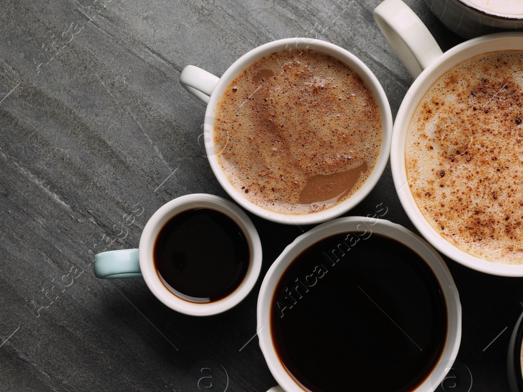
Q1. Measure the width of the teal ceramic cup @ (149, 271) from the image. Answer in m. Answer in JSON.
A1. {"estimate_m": 0.056}

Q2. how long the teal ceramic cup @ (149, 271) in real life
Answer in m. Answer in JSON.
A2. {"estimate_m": 0.081}

